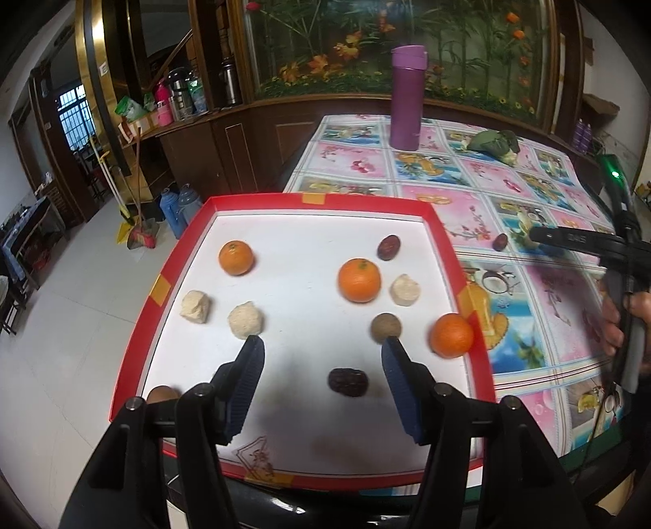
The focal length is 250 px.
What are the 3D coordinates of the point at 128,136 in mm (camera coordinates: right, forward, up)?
(-1379, 1167, 988)

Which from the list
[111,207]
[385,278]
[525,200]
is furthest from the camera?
[111,207]

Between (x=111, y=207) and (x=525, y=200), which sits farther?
(x=111, y=207)

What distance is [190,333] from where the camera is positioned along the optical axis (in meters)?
0.186

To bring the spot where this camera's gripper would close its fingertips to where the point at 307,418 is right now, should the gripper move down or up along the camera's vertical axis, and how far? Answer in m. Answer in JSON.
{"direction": "down", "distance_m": 0.059}

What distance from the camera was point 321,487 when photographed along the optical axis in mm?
97

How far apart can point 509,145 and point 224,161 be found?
142.6cm

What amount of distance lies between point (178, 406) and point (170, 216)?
1713 mm

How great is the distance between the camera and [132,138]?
118.3cm

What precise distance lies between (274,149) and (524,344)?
5.027 feet

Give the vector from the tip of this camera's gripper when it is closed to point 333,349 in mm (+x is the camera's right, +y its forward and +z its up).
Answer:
(8, 47, -19)

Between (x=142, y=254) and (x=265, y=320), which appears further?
(x=142, y=254)

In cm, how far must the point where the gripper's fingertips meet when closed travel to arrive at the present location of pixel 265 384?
6.5

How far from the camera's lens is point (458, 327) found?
155 millimetres

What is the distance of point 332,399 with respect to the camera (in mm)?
153

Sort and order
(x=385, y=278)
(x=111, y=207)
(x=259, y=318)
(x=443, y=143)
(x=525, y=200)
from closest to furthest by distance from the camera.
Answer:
(x=259, y=318) → (x=385, y=278) → (x=525, y=200) → (x=443, y=143) → (x=111, y=207)

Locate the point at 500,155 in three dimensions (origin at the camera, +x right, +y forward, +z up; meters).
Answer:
(0.404, 0.418, 0.273)

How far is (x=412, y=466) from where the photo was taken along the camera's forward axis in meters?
0.119

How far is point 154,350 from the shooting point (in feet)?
0.568

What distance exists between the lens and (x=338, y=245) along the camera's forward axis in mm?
251

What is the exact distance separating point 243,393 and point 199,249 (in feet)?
0.700

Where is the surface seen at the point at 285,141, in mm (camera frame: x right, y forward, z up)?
(-220, 1322, 787)

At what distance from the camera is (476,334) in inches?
6.23

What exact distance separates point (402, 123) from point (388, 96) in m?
0.912

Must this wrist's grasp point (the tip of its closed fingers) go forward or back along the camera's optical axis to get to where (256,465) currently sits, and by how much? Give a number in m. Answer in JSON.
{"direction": "back", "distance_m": 0.027}

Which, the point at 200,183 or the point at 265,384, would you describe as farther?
the point at 200,183

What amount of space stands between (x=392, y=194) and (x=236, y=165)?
134.9 centimetres
